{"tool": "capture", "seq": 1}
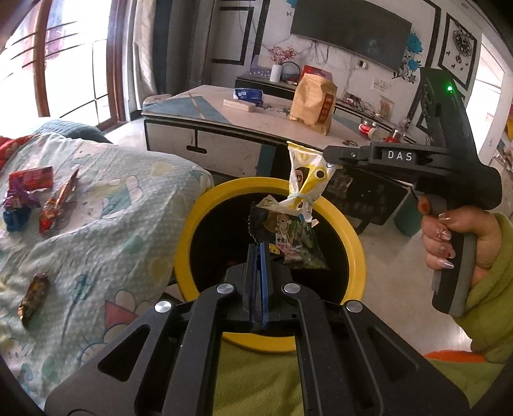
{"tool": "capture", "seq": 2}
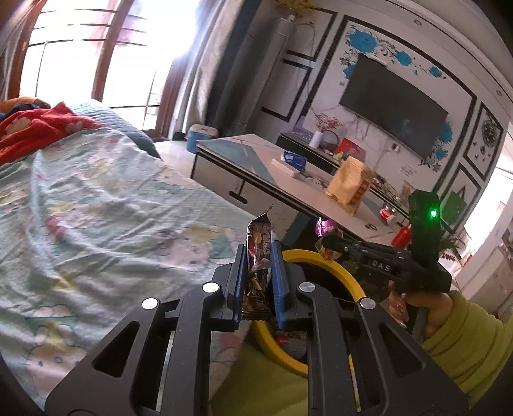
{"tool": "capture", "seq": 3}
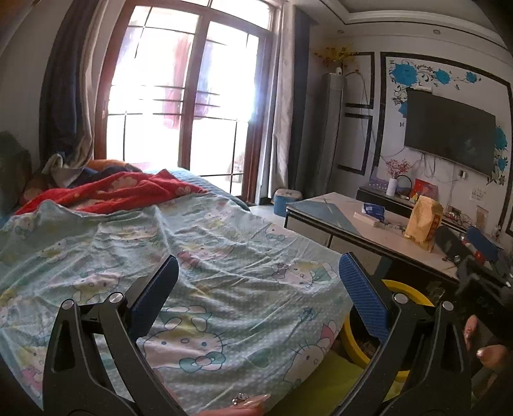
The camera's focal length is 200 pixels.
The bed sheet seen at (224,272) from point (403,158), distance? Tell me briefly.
Estimated: 96.2 inches.
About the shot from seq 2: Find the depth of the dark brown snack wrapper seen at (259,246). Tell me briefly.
About 4.4 inches.
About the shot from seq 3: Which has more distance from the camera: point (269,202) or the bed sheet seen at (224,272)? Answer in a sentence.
Point (269,202) is the more distant one.
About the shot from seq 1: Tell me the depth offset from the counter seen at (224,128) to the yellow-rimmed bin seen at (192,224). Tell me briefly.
Around -18.8 inches, I think.
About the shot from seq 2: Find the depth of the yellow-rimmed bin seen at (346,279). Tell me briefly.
15.4 inches or so.
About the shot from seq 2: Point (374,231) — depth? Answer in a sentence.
It's about 34.9 inches away.
